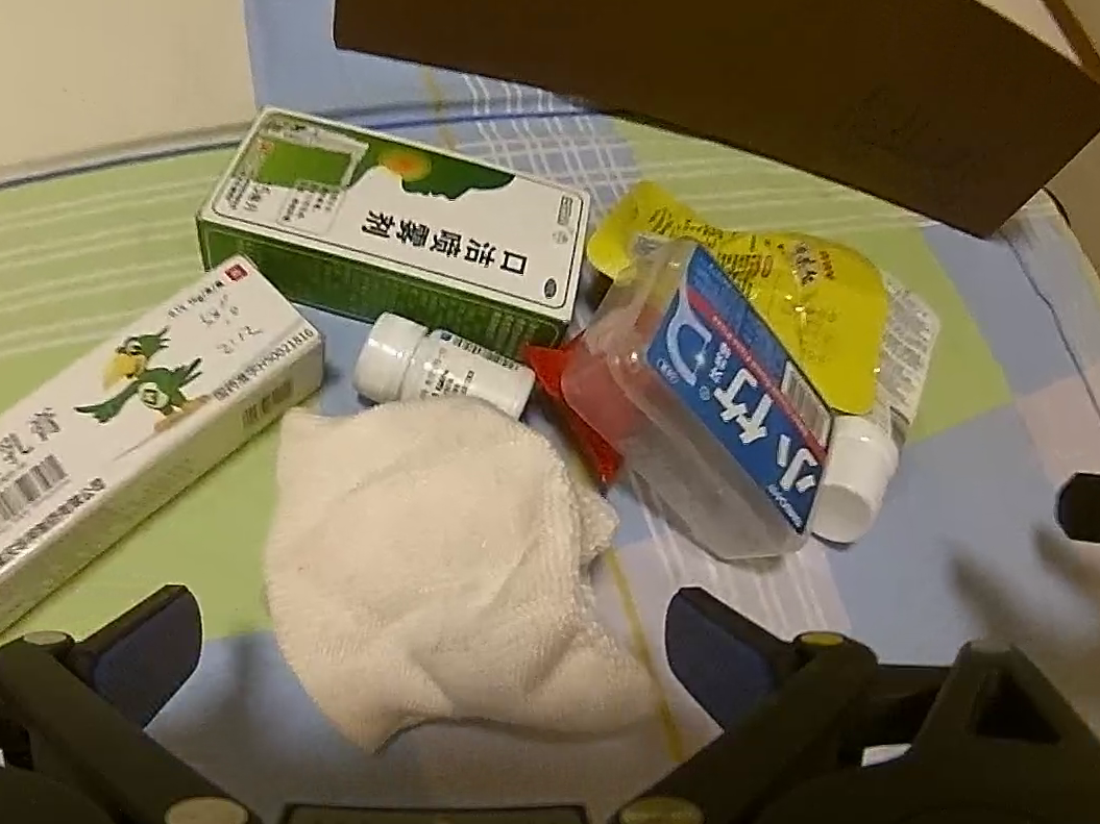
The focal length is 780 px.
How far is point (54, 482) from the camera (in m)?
0.18
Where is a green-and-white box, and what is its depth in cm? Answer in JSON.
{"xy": [393, 236], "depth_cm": 22.5}
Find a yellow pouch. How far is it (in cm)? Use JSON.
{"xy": [800, 289], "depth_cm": 24.1}
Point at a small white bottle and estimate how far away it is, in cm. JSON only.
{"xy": [435, 372], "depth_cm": 21.1}
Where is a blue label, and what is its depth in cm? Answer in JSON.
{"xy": [737, 414], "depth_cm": 19.5}
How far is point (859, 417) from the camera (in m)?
0.23
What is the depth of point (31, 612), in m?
0.19
